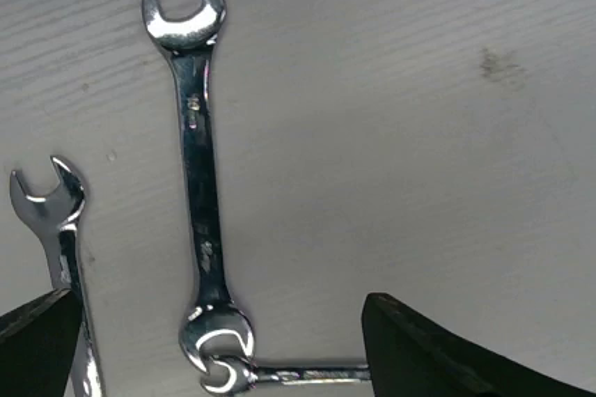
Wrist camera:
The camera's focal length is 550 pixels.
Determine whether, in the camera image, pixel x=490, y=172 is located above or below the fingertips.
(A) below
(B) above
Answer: B
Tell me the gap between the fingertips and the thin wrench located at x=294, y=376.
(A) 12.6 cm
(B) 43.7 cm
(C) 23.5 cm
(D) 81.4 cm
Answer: A
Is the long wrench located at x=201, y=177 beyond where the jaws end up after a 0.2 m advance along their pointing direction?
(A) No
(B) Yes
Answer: A
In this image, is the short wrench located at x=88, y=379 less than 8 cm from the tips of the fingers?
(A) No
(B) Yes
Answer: A
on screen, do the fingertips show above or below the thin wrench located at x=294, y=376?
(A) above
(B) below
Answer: A
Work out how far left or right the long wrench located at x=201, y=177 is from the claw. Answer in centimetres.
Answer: Left 1.1 cm
